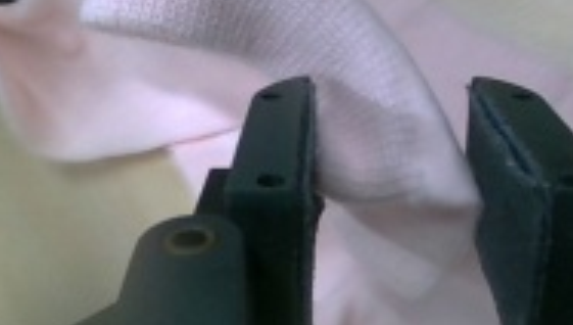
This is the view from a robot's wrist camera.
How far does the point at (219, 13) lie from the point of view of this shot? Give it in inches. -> 5.2 inches
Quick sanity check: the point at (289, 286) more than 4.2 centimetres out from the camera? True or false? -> True
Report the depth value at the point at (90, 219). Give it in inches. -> 7.9 inches
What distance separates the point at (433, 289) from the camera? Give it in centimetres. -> 14.1 centimetres
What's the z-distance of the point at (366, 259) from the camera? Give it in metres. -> 0.145 metres
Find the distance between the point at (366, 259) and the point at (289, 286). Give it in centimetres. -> 7.5 centimetres
